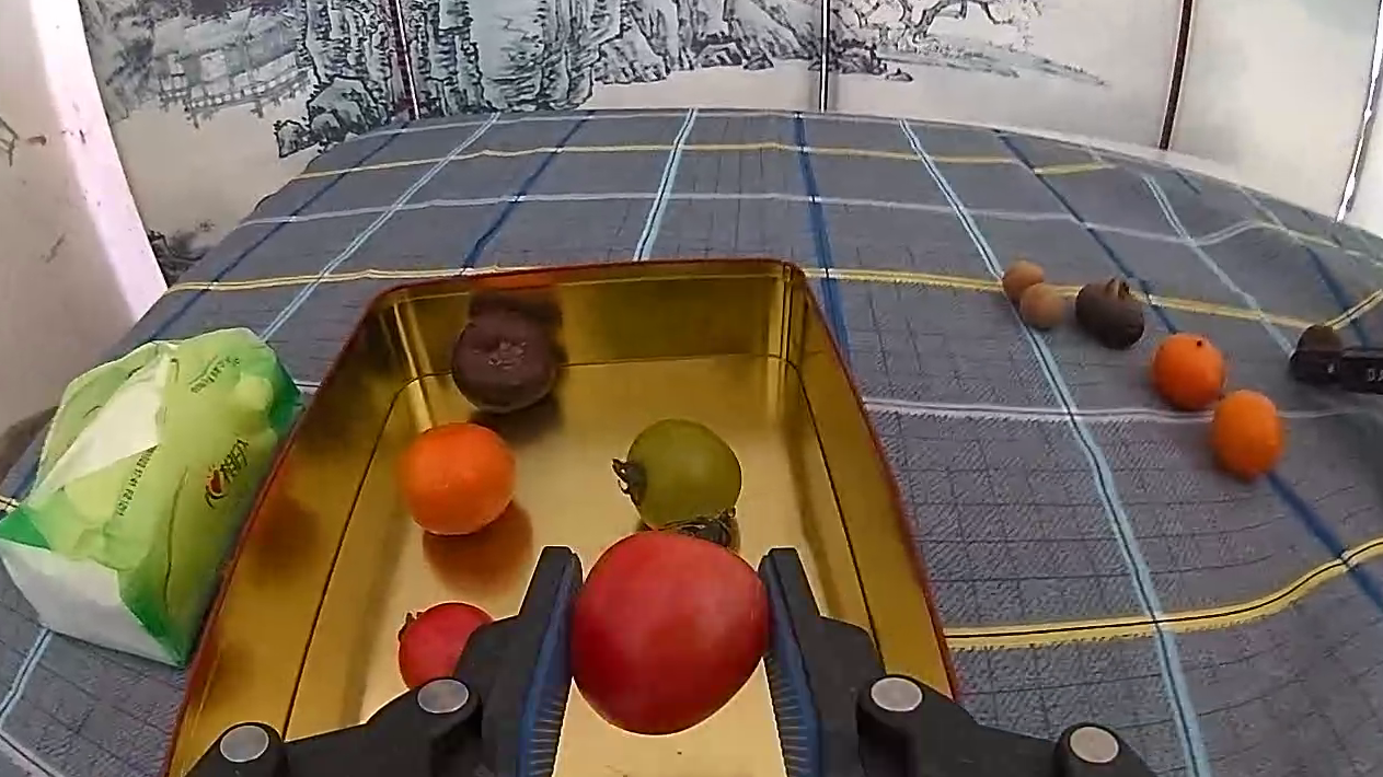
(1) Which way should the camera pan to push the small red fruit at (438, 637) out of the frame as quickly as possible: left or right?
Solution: right
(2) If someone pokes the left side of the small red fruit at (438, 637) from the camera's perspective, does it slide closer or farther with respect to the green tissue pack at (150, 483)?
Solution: farther
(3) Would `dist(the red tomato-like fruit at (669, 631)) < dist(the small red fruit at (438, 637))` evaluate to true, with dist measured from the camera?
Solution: yes
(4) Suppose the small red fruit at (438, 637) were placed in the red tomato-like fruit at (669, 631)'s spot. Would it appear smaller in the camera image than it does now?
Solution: no
